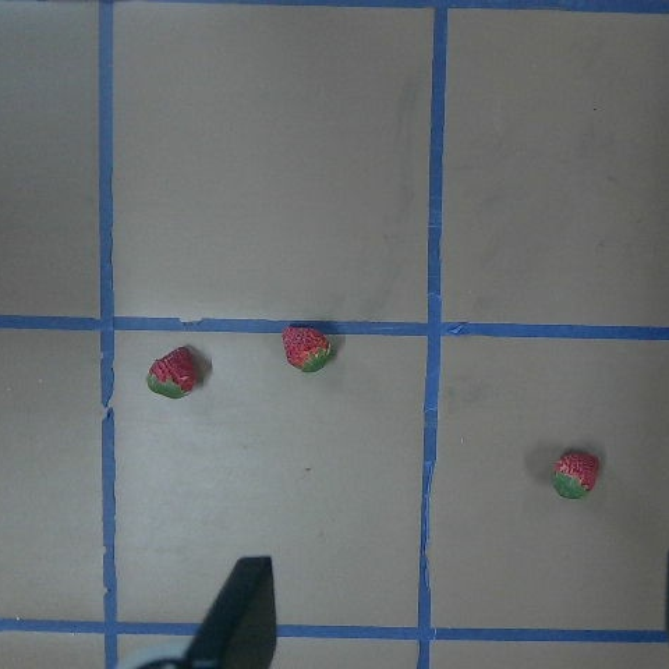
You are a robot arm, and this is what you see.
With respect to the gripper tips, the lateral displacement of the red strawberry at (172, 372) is 189 mm left.
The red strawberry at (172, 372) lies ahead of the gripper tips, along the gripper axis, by 296 mm.
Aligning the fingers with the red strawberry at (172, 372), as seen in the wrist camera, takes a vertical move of 1 mm up.
